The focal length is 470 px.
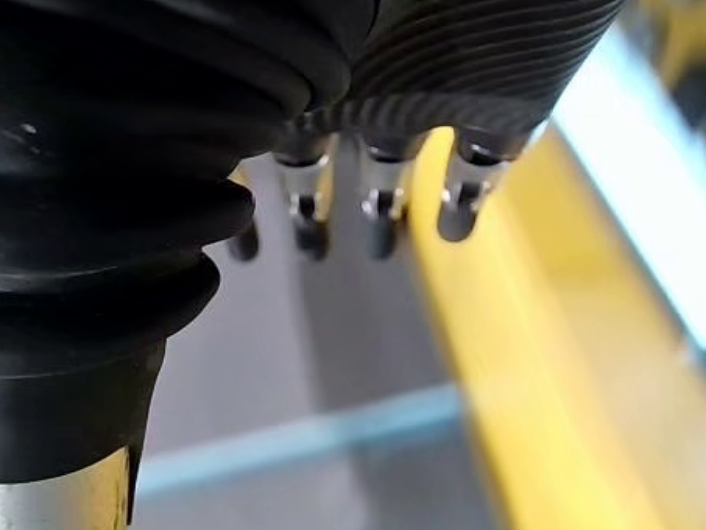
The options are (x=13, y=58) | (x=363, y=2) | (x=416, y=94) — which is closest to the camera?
(x=13, y=58)

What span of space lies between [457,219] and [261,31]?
0.432ft

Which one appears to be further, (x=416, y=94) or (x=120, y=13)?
(x=416, y=94)

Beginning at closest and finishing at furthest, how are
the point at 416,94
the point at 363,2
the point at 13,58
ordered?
the point at 13,58 → the point at 363,2 → the point at 416,94

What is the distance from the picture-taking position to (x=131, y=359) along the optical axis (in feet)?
0.213

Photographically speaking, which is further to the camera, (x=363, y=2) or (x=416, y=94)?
(x=416, y=94)

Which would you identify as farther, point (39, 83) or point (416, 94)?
point (416, 94)

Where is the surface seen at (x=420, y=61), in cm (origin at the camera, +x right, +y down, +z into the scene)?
(1.1, -3.4, 8.5)

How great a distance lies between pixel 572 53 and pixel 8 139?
0.284ft

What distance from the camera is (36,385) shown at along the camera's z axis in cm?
5.6

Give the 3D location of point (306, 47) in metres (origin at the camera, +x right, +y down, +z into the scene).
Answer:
(-0.006, -0.025, 0.058)

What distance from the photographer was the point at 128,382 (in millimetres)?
66

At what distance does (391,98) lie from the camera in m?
0.093

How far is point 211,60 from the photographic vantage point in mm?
52

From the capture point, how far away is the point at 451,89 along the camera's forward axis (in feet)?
0.305

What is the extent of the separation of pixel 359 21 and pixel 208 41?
0.021 meters

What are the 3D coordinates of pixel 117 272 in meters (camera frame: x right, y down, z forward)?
(-0.030, 0.001, 0.059)

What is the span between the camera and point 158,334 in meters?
0.062

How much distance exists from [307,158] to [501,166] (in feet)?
0.187

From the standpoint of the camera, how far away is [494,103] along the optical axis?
99mm

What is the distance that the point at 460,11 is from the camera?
7.6 centimetres

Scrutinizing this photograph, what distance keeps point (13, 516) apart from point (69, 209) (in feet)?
0.166

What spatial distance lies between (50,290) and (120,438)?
0.029m
